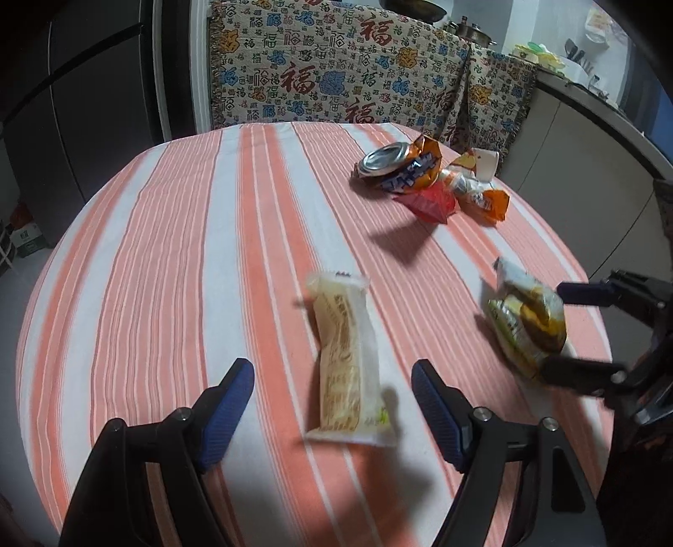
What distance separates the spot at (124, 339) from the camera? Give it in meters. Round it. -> About 0.13 m.
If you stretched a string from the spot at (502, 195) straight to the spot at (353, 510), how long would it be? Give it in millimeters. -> About 306 mm.
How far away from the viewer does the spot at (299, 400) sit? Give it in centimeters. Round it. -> About 13 cm.
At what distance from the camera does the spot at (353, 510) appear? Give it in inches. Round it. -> About 4 in.
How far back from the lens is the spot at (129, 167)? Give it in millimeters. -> About 247 mm.
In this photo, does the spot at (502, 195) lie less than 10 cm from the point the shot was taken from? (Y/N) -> N.
